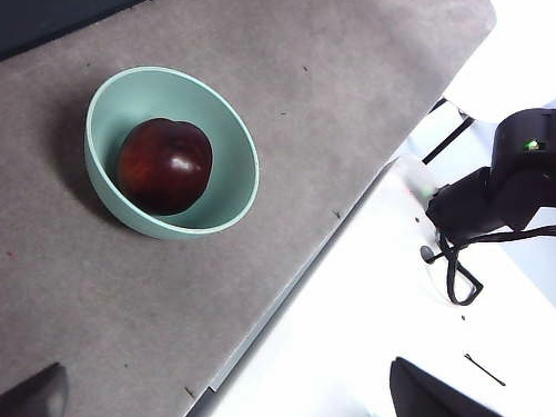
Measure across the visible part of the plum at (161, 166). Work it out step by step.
Real size ≈ 6.2 cm
Opposite edges: (117, 159), (210, 175)
Size in pixels = √((210 − 117)² + (175 − 159)²) = 94 px
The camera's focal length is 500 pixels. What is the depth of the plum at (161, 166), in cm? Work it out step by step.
Distance from the camera = focal length × real size ÷ size in pixels = 500 × 6.2 ÷ 94 = 33.0 cm
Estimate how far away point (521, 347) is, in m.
0.53
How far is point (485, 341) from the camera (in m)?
0.50
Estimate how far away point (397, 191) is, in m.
0.52
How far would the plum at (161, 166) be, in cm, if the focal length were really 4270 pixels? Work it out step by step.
Distance from the camera = focal length × real size ÷ size in pixels = 4270 × 6.2 ÷ 94 = 281.6 cm
